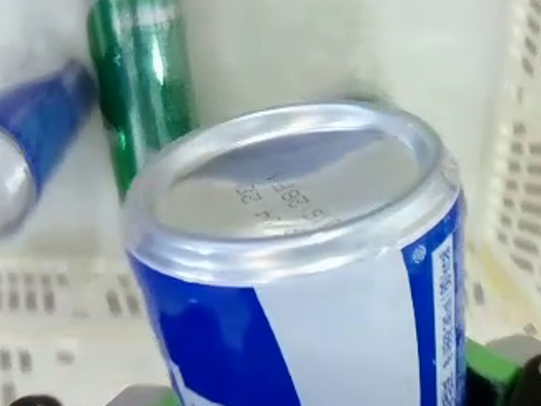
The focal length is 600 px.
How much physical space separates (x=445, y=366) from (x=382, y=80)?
0.911ft

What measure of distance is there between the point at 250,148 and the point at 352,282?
0.037m

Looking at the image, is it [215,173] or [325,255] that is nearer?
[325,255]

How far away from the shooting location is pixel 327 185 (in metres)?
0.094

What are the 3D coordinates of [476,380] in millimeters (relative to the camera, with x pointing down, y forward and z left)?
(37, 115, -42)

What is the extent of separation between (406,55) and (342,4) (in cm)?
5.1

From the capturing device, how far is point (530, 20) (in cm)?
31.2

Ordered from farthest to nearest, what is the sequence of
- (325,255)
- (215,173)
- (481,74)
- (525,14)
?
(481,74) → (525,14) → (215,173) → (325,255)

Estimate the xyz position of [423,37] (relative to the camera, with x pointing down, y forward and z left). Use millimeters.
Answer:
(-98, 344, -92)

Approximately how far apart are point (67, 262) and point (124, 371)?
4.71 inches

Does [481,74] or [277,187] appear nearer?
[277,187]

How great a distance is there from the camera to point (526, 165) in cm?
32.6

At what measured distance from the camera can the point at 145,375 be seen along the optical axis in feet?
0.943

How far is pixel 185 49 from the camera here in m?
0.341

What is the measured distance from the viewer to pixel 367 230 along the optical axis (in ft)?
0.274

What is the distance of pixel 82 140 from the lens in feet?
1.182

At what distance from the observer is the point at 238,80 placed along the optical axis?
0.350 m

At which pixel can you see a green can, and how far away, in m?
(142, 77), 0.297 m
